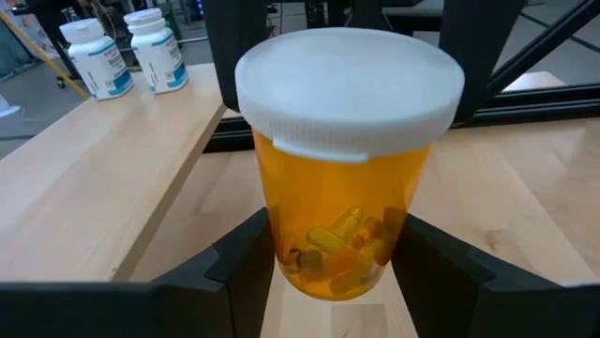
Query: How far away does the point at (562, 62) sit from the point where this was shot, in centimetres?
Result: 238.2 centimetres
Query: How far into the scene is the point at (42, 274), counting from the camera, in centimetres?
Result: 16.4 centimetres
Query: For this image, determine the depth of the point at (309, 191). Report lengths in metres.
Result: 0.062 metres
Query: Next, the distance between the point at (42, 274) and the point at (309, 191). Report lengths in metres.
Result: 0.184 metres
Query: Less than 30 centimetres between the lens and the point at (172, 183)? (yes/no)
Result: yes
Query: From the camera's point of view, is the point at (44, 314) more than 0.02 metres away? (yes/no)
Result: yes
